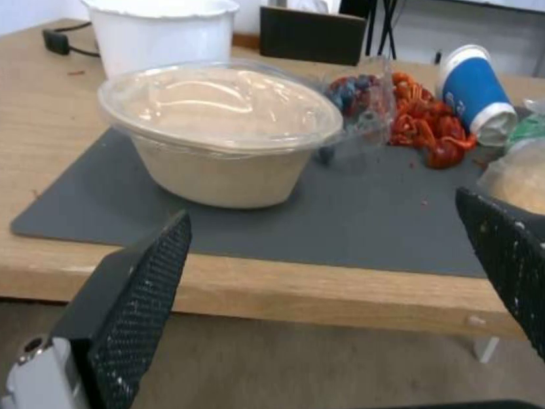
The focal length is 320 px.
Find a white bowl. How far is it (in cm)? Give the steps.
Position in the image: (147, 29)
Endpoints: (95, 34), (234, 14)
Apparent size = √((234 - 95)² + (34 - 14)²) = 140 px
Actual size ≈ 19.3 cm
Depth = focal length · actual size / apparent size = 320 · 19.3 / 140 = 44.1 cm
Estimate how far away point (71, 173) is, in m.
0.305
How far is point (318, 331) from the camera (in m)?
1.151
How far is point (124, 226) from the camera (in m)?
0.258
